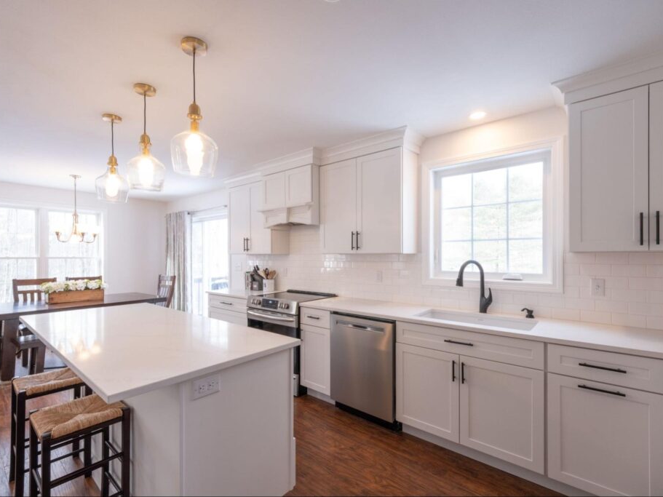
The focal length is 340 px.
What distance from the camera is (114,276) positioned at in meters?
5.81

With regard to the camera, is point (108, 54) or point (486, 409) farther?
point (486, 409)

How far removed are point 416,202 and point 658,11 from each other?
1.84 m

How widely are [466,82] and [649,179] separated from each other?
1151 mm

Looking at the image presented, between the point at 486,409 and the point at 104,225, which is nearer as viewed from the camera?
the point at 486,409

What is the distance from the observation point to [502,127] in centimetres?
275

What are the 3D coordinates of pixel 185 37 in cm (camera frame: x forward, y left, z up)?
(162, 72, 104)

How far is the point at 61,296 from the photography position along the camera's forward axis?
3817mm

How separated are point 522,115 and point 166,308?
320 cm

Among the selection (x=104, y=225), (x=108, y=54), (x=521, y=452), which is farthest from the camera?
(x=104, y=225)

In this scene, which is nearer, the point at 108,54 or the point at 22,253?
the point at 108,54

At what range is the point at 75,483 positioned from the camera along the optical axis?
6.40 feet

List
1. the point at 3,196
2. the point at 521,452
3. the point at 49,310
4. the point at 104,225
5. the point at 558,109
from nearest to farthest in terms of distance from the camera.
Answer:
the point at 521,452 < the point at 558,109 < the point at 49,310 < the point at 3,196 < the point at 104,225

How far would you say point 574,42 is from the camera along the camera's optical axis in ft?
5.84

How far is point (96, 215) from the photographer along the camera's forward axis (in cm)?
563

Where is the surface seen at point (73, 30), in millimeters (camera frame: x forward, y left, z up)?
(1547, 1236, 1045)

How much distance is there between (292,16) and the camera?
1.53m

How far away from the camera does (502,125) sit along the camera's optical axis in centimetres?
276

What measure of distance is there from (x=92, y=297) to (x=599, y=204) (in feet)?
16.8

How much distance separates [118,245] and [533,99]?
20.8 feet

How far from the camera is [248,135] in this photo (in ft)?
9.87

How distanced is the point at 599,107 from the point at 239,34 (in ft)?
6.97

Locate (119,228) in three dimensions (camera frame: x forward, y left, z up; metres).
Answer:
(5.88, 3.83, 0.35)
